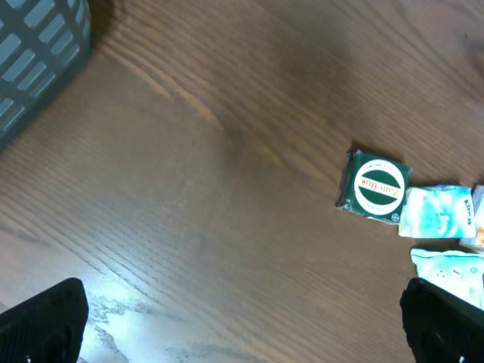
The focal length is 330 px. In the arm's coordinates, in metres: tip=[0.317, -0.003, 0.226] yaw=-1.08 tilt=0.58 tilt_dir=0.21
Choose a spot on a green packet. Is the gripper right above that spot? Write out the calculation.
Green packet: pixel (374, 182)
Where the gripper would land: (199, 239)
Offset right in the image ≈ 0.173 m
Offset up in the image ≈ 0.058 m
Image right, in the arm's axes = (cos(yaw), sin(yaw)) = (cos(-1.08), sin(-1.08)) = (0.471, -0.882)
Image up, in the arm's axes = (-sin(yaw), cos(yaw)) = (0.882, 0.471)
Move = offset right × image right + offset up × image up = 0.173 × (0.471, -0.882) + 0.058 × (0.882, 0.471) = (0.133, -0.125) m
Target = tip + move = (0.317, -0.003) + (0.133, -0.125) = (0.450, -0.128) m
Distance to move = √(0.133² + (-0.125)²) = 0.183 m
Lined up (within 0.02 m)? 0.183 ≥ 0.02, so no
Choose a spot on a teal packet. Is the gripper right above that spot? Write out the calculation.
Teal packet: pixel (437, 216)
Where the gripper would land: (199, 239)
Offset right in the image ≈ 0.239 m
Offset up in the image ≈ 0.024 m
Image right, in the arm's axes = (cos(yaw), sin(yaw)) = (cos(-1.08), sin(-1.08)) = (0.471, -0.882)
Image up, in the arm's axes = (-sin(yaw), cos(yaw)) = (0.882, 0.471)
Move = offset right × image right + offset up × image up = 0.239 × (0.471, -0.882) + 0.024 × (0.882, 0.471) = (0.134, -0.199) m
Target = tip + move = (0.317, -0.003) + (0.134, -0.199) = (0.451, -0.202) m
Distance to move = √(0.134² + (-0.199)²) = 0.240 m
Lined up (within 0.02 m)? 0.240 ≥ 0.02, so no
